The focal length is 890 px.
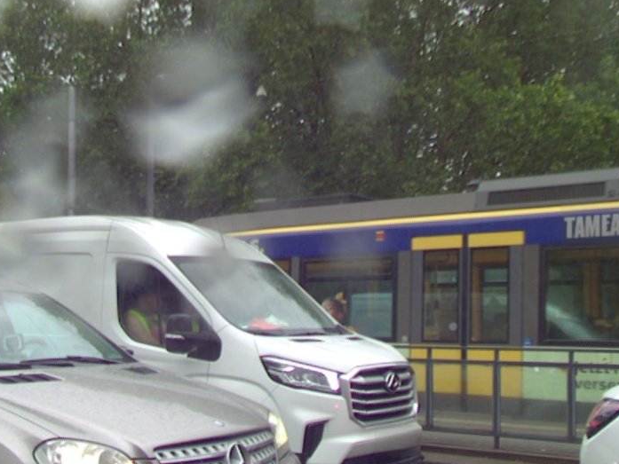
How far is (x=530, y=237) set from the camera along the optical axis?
12006 mm

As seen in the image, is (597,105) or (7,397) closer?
(7,397)

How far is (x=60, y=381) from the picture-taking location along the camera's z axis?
13.1 feet

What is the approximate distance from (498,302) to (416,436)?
5155mm

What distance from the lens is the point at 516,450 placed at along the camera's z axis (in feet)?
29.1

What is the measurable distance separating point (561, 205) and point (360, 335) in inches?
197

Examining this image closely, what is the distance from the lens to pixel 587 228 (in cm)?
1165

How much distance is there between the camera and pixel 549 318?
11851 millimetres

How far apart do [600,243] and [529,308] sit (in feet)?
3.69

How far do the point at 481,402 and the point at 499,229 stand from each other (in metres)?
2.22

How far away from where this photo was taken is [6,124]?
145 feet

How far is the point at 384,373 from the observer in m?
6.96

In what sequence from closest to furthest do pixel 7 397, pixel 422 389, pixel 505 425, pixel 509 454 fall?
pixel 7 397, pixel 422 389, pixel 509 454, pixel 505 425

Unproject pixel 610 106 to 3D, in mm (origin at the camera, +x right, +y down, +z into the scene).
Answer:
(10274, -4166, 33556)

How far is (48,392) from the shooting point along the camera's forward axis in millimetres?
3802

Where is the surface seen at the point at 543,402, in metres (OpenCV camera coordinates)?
(2.88, 2.11, 11.68)

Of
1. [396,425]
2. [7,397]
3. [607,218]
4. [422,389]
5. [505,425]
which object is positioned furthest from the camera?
[607,218]

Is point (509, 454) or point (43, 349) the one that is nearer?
point (43, 349)

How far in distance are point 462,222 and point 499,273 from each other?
34.2 inches

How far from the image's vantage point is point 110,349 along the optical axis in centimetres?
534

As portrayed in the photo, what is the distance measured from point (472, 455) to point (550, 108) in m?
25.0

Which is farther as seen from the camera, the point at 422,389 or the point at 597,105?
the point at 597,105

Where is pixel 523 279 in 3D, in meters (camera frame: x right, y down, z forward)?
(2.68, 0.61, 11.97)
